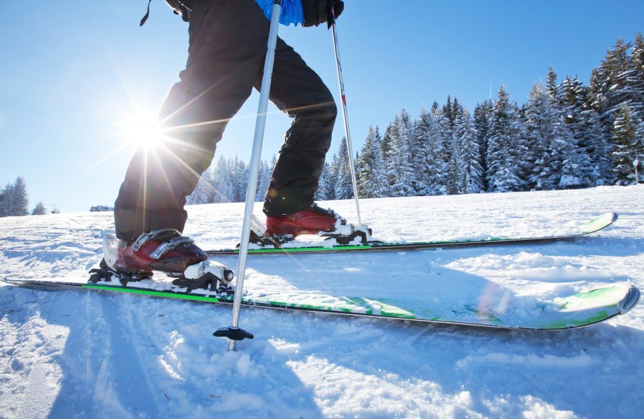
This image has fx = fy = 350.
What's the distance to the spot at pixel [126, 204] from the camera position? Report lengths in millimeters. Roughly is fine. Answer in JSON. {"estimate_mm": 875}
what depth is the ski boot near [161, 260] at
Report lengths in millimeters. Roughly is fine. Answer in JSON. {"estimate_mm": 829}
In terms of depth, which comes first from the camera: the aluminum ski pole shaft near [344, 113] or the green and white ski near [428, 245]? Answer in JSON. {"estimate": "green and white ski"}
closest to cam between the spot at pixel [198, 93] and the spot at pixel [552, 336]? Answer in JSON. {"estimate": "spot at pixel [552, 336]"}
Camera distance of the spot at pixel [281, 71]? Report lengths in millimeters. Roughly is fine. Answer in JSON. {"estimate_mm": 1170}
